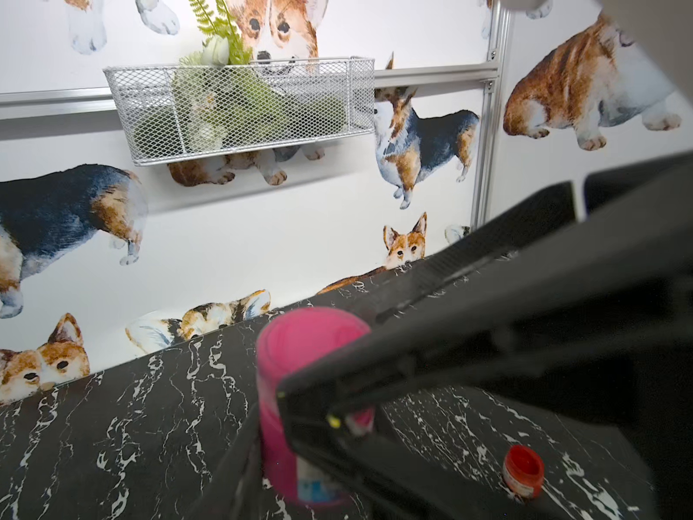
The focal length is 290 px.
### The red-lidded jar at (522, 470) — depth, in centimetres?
It's roughly 32.4 cm from the lens.

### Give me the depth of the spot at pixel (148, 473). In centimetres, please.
It's 33.5 cm away.

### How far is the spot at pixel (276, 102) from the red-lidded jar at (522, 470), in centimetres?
Close to 52.5 cm.

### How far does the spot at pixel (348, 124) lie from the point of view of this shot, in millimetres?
That's 511 mm.

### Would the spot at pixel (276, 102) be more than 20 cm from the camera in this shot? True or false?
True.

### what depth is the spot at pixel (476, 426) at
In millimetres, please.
Estimated at 387 mm.

